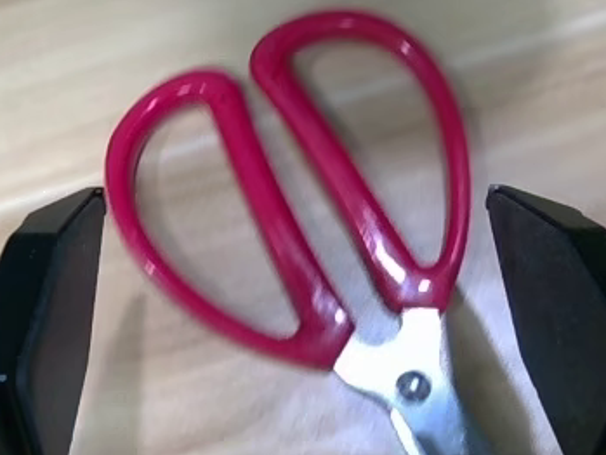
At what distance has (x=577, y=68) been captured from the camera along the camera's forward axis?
0.184 meters

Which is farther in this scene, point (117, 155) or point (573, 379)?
point (117, 155)

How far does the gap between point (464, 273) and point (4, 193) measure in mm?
124

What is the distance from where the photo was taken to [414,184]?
177mm

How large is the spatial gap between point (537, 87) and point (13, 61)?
0.148 m

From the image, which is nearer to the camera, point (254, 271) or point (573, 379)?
point (573, 379)

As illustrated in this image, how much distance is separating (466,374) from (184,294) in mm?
70

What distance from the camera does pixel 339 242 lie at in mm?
173

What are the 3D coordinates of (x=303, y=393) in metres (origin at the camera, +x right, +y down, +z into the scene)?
(0.000, 0.038, 0.162)

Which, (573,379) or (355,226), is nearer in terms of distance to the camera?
(573,379)

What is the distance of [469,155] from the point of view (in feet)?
0.587

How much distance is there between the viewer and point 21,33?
198 millimetres

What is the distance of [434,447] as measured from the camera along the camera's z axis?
0.507 ft

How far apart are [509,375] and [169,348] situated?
0.267 ft

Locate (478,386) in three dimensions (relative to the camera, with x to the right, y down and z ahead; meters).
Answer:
(0.041, 0.037, 0.164)

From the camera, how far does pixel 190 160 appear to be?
0.183 metres

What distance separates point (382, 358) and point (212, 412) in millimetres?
42

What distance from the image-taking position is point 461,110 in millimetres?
183

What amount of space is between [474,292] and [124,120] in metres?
0.099

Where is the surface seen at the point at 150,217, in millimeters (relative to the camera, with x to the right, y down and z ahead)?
(-40, -3, 179)

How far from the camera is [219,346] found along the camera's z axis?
0.167 meters
